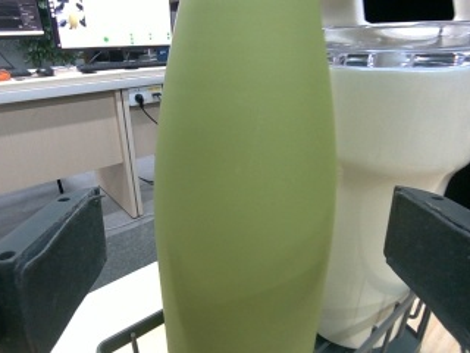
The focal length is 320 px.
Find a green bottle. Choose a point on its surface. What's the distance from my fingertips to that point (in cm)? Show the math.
Where the fingertips would meet: pixel (247, 197), depth ≈ 11.4 cm
Green bottle: pixel (244, 197), depth ≈ 8.7 cm
Ahead = object depth − fingertip depth = 8.7 − 11.4 = -2.7 cm
Right of the fingertips ≈ -0.3 cm
Down from the fingertips ≈ -0.2 cm
Straight-line distance = √(ahead² + right² + down²) = √((-2.7)² + (-0.3)² + (-0.2)²) = 2.7 cm
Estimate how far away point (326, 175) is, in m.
0.096
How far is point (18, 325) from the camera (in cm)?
6.1
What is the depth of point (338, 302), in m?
0.209
